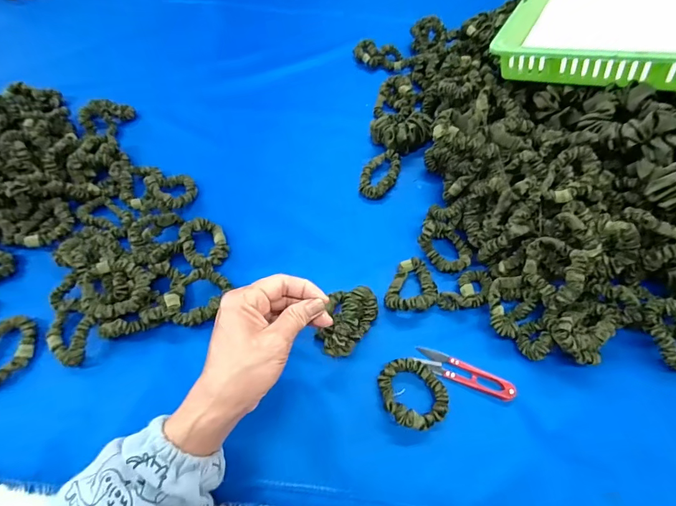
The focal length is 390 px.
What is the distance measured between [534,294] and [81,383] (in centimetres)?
48.4

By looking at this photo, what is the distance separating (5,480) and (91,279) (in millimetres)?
198

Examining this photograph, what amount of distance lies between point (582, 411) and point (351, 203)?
37.6 cm

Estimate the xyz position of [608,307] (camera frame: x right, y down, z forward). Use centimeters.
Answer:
(27.4, 5.5, 38.2)

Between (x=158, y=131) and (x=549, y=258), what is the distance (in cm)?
60.9

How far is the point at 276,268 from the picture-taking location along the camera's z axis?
1.621 ft

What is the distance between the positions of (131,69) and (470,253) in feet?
2.384

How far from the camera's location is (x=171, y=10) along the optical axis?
2.979 feet

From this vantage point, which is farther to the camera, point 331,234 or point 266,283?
point 331,234

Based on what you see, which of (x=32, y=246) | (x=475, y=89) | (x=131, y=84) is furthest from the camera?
(x=131, y=84)

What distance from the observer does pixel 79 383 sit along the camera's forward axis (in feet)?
1.373

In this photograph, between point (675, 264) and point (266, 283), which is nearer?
point (266, 283)

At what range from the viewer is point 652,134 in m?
0.414

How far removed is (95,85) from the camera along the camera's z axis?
739mm

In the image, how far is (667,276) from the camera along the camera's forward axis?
1.311ft

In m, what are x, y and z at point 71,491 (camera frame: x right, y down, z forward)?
(-0.186, 0.167, 0.274)

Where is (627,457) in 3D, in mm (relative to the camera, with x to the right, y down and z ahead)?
(270, 191, 344)

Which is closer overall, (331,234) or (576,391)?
(576,391)

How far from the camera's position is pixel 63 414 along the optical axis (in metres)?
0.399

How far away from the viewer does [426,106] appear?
1.982 ft

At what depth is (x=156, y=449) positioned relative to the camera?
0.258 m

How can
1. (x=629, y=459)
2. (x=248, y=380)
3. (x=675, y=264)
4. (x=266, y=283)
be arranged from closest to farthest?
(x=248, y=380) < (x=266, y=283) < (x=629, y=459) < (x=675, y=264)

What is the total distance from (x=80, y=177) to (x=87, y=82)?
30.8cm
